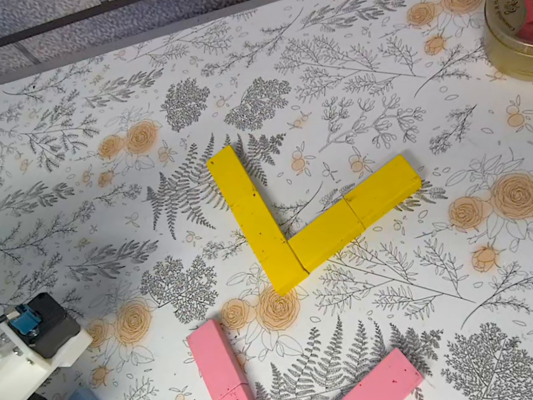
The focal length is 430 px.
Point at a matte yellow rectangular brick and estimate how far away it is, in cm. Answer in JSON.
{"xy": [392, 184], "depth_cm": 36.8}
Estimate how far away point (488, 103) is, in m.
0.382
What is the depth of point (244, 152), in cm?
43.7
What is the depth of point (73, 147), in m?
0.506
